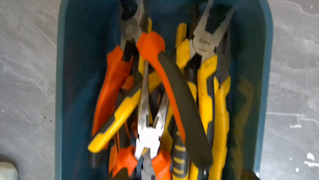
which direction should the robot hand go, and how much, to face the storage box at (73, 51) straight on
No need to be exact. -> left: 0.09 m; up: 0.04 m
